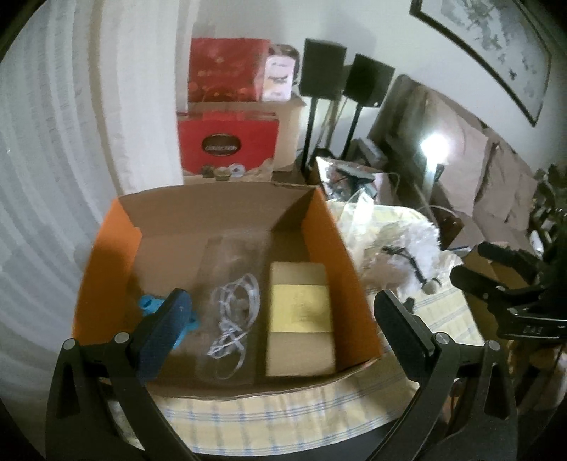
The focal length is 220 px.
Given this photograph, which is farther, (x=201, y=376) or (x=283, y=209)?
(x=283, y=209)

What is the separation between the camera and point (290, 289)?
208mm

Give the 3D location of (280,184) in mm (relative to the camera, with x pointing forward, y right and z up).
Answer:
(301, -2, 62)

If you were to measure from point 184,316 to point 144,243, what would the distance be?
27.2 cm

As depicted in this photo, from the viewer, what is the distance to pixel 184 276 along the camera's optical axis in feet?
0.92

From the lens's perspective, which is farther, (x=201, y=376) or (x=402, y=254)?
(x=402, y=254)

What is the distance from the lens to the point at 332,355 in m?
0.17

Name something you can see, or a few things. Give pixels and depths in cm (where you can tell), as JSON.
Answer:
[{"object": "white cable", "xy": [232, 312]}, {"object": "yellow label", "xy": [300, 314], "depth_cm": 19.1}, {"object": "sofa", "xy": [489, 177]}, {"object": "orange cardboard box", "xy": [340, 255], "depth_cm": 23.6}]

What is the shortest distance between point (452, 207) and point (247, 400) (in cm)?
76.8

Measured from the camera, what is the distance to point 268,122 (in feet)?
1.80

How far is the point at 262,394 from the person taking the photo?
5.09 inches

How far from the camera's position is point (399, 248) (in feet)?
1.01

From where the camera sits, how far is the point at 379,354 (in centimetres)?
15.4

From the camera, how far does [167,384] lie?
179mm

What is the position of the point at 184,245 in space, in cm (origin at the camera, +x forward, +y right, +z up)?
(31.3, -15.0, -2.6)

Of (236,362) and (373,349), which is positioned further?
(236,362)

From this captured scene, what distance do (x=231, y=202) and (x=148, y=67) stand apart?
308 millimetres

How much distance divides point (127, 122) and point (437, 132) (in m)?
1.11
